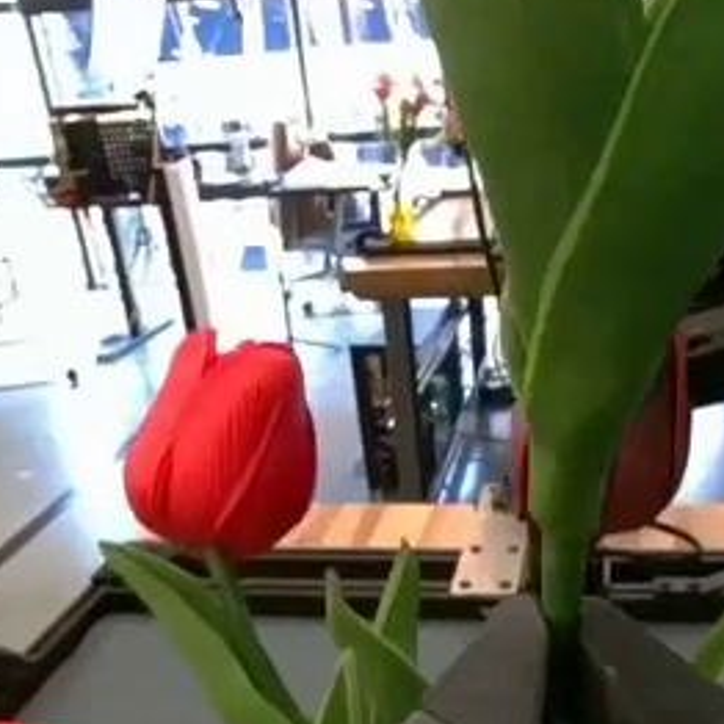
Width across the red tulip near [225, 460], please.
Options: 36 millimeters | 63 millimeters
36 millimeters

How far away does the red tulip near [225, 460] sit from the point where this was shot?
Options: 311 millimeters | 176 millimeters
176 millimeters

